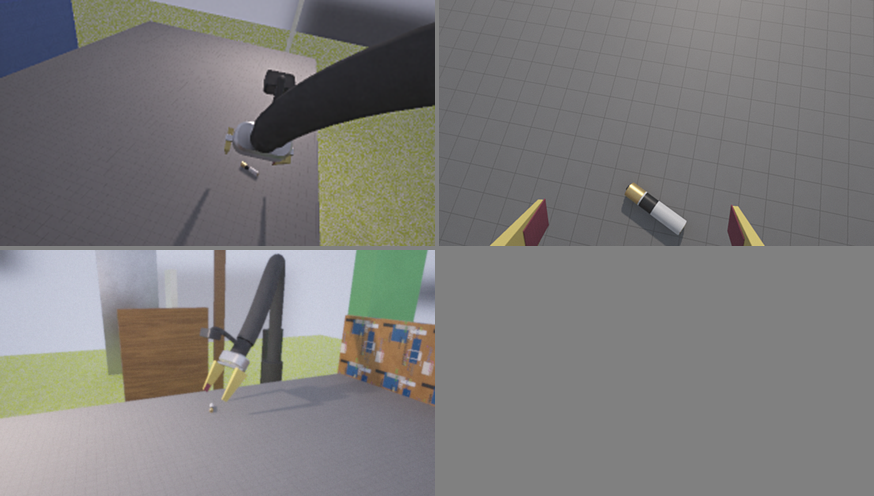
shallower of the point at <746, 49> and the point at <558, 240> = the point at <558, 240>
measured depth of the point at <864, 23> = 22 centimeters
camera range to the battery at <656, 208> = 18 centimeters
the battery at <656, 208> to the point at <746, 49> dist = 14 centimeters
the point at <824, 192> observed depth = 19 centimeters
